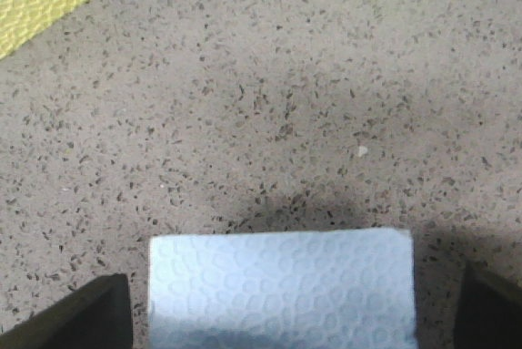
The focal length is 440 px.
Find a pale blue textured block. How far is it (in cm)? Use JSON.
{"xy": [282, 333], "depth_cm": 9.7}
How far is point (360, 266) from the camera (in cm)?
9.8
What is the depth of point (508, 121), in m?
0.17
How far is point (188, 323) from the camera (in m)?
0.10
